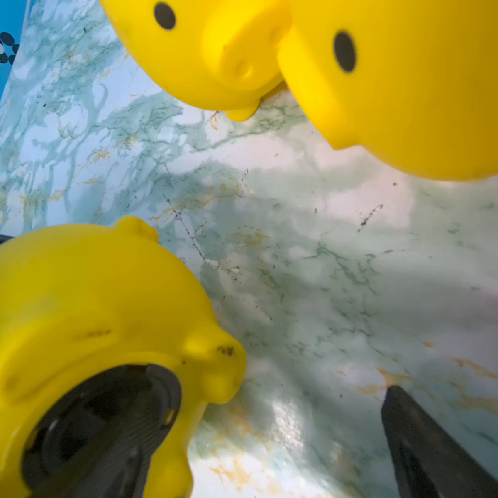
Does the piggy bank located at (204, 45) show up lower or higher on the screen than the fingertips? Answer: Higher
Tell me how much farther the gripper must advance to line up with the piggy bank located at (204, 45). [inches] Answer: 2.4 inches
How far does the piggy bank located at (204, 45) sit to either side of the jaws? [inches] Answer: Left 0.9 inches
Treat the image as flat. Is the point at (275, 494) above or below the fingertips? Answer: Below
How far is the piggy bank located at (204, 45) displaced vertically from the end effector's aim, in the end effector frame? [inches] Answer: Up 4.1 inches
